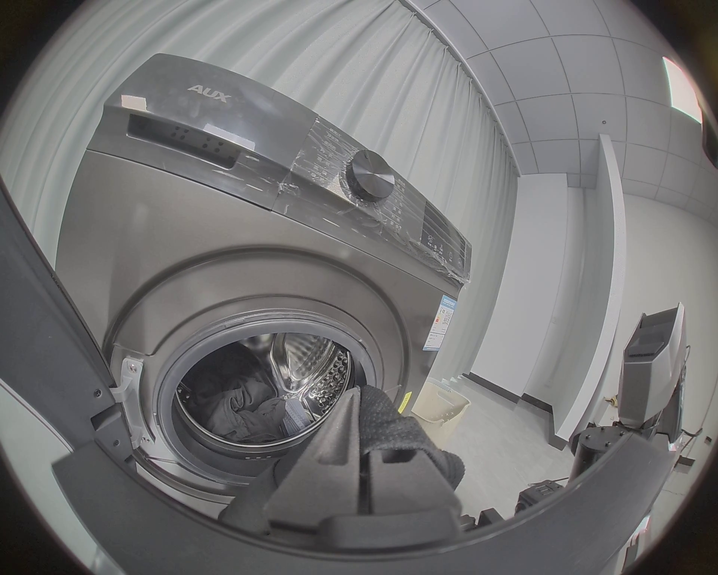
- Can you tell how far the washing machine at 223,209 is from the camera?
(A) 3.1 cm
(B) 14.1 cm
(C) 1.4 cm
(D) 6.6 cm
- (B) 14.1 cm
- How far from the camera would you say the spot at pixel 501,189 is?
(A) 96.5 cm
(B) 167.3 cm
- (B) 167.3 cm
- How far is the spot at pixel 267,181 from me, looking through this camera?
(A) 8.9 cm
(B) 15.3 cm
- (B) 15.3 cm
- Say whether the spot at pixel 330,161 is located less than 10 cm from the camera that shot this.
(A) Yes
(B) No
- (B) No
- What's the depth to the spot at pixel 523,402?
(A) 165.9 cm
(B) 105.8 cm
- (A) 165.9 cm
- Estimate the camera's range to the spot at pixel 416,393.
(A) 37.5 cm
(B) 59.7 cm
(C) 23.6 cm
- (A) 37.5 cm
